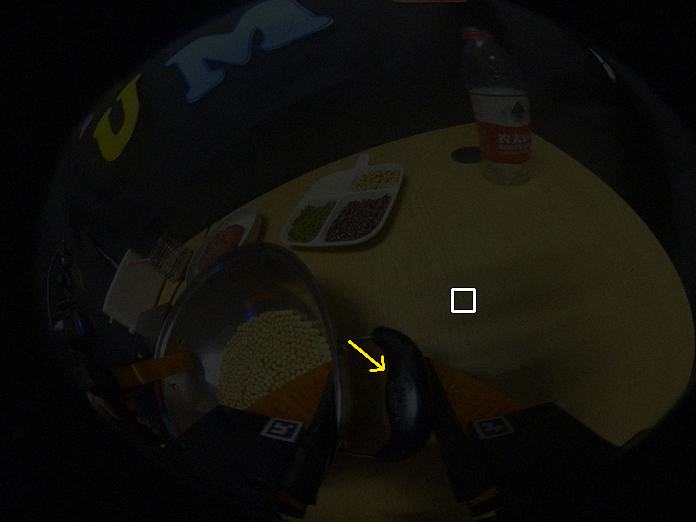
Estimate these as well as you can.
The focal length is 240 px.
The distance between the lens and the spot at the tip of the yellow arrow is 15.9 cm.
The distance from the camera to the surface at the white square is 16.3 cm.
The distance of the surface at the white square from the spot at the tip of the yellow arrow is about 8.8 cm.
